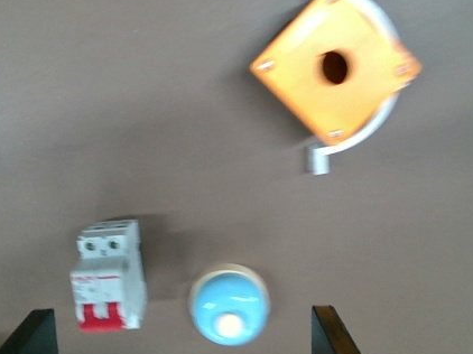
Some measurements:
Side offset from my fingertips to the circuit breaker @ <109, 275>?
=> 6.0 cm to the left.
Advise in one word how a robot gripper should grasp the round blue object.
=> Gently
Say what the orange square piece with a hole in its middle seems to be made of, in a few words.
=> Probably plastic or painted wood
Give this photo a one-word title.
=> Components
